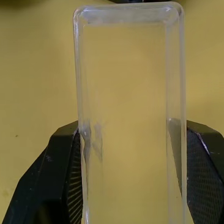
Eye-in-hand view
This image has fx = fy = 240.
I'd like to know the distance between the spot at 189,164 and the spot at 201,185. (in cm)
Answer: about 1.0 centimetres
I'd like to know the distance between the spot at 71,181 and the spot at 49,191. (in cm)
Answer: about 0.8 centimetres
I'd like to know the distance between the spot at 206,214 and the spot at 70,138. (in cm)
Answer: about 4.6 centimetres
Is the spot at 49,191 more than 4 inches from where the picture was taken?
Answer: no
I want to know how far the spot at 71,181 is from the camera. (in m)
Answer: about 0.067 metres
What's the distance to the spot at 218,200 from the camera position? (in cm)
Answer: about 6.3 centimetres
